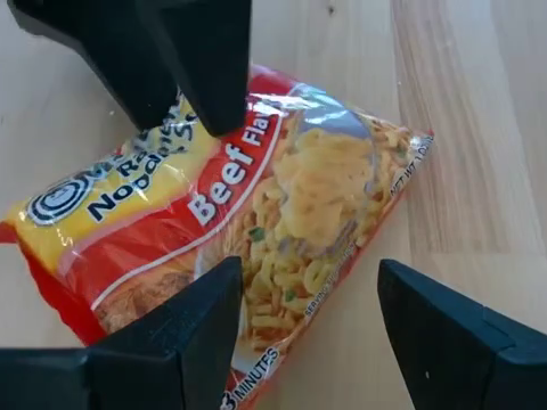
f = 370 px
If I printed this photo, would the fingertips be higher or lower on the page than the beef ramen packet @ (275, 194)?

The fingertips are lower in the photo.

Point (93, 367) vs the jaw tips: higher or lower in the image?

In the image, point (93, 367) appears lower than the jaw tips.

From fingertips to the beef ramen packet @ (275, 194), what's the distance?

It's 1.0 in.

